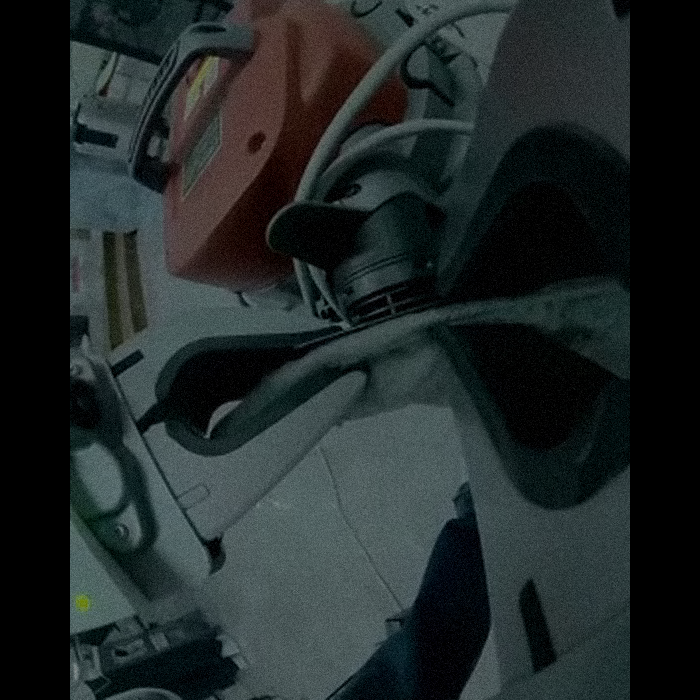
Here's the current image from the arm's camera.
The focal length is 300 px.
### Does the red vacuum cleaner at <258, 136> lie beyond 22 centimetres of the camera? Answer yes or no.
no

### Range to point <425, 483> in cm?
58.5

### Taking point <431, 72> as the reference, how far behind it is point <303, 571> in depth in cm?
70.1

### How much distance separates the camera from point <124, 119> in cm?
103.7

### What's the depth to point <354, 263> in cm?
13.5

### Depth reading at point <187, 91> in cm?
17.7

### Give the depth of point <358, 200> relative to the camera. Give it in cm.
12.7

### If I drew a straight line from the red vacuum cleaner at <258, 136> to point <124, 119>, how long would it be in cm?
190.6

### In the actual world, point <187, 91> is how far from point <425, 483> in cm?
70.7

